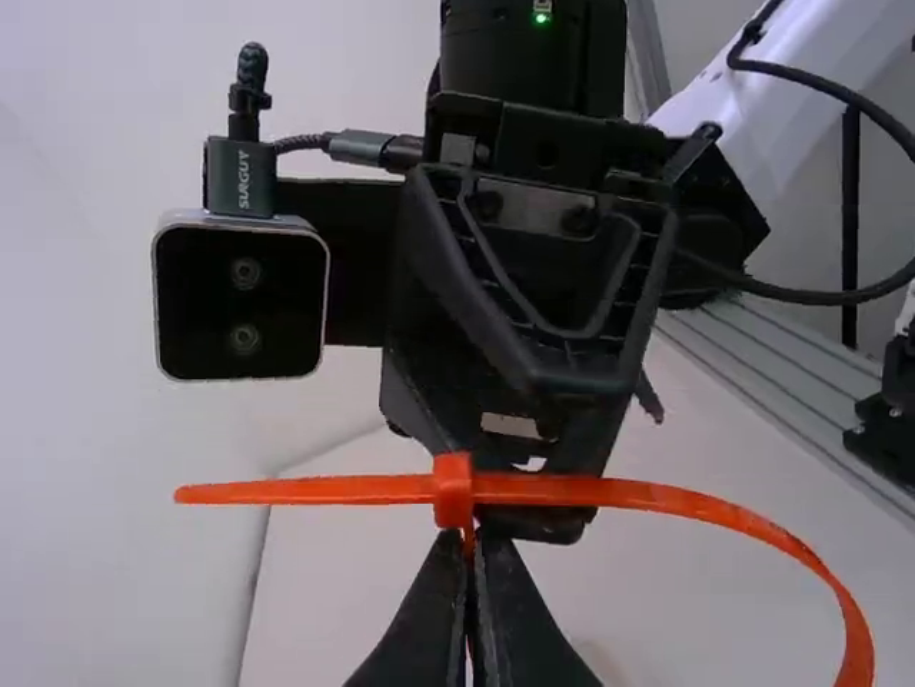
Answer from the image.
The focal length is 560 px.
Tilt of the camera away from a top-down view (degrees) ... 65
